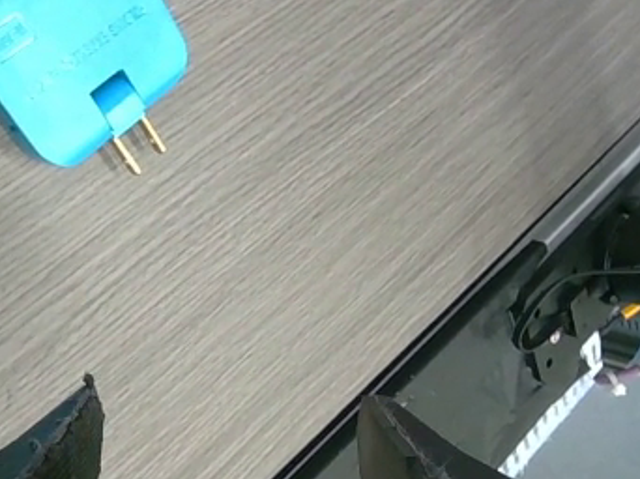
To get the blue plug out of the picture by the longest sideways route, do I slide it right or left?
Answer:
Right
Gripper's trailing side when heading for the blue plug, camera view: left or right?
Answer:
Right
